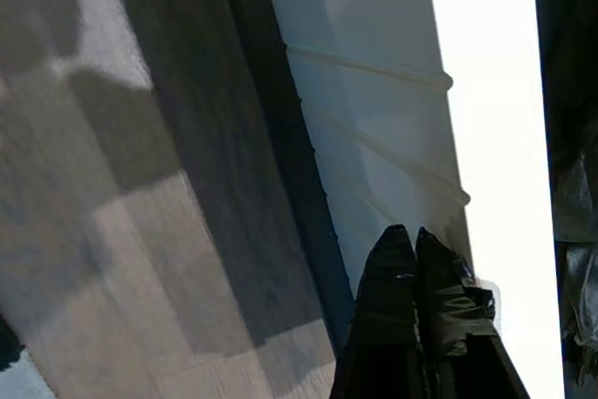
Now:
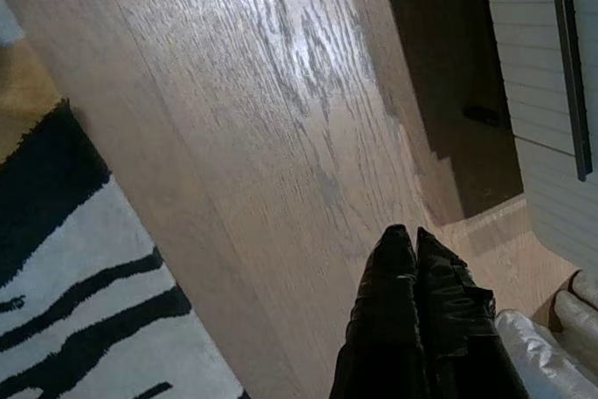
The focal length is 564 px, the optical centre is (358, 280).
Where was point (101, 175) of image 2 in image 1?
[10, 351]
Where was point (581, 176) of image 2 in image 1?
out of view
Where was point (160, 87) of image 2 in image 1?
[94, 252]
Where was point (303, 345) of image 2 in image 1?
out of view
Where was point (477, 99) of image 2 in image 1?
hidden
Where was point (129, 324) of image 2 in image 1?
out of view
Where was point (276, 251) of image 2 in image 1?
out of view
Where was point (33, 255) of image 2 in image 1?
out of view
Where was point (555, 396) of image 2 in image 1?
out of view
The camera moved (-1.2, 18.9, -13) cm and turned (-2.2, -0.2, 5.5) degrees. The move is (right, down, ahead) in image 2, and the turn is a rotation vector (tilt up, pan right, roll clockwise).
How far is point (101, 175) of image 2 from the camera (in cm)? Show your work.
Same point in image 1: (10, 351)
Lens distortion: small
With the camera's turn undone = (10, 351) rotated by (2.2, 0.2, -5.5) degrees = (22, 362)
Shift in y = 362 - 175 = 187 px
Pixels from centre = 362 - 280 = 82 px
Depth = (focal length * move down - pixels from centre * move ahead) / shift = (564 * 18.9 - 82 * (-13)) / 187 = (10659.6 - (-1066)) / 187 = 11725.6 / 187 = 62.7 cm
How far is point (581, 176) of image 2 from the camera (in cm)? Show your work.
Same point in image 1: out of view, so can't triangulate
Depth ~ 54.6 cm
